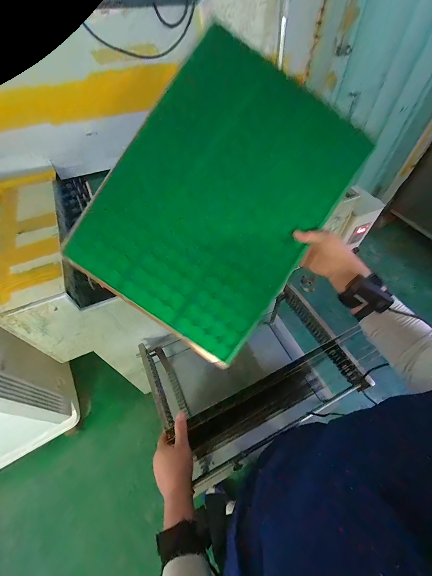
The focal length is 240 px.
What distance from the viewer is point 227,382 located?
0.960m

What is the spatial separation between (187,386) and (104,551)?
0.930m

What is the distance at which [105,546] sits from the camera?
1107mm

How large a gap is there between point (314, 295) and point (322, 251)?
0.466 meters

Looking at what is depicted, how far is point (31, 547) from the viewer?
1.064m

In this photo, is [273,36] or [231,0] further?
[273,36]

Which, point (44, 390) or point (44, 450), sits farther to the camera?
point (44, 450)

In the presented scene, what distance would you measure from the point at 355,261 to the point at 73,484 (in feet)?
5.308

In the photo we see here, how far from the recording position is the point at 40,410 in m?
1.006

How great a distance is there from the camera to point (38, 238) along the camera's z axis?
621mm

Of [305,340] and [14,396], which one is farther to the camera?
[305,340]

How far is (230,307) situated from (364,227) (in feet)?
2.164

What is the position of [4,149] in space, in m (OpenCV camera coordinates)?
(-0.665, -0.435, 0.748)

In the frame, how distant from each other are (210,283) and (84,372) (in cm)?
131.4

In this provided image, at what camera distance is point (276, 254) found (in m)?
0.480

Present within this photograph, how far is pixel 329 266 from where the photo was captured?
0.461 metres

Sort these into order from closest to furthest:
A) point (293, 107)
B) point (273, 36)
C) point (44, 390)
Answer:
point (293, 107), point (273, 36), point (44, 390)

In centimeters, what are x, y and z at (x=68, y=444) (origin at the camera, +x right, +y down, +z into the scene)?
(-78.1, 83.0, 126.6)

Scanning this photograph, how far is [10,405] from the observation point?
860 millimetres

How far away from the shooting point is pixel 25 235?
0.611 m

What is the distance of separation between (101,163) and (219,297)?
2.557 ft

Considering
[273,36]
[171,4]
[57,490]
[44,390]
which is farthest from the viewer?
[57,490]

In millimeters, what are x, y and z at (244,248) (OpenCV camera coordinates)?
(57, -79, 481)
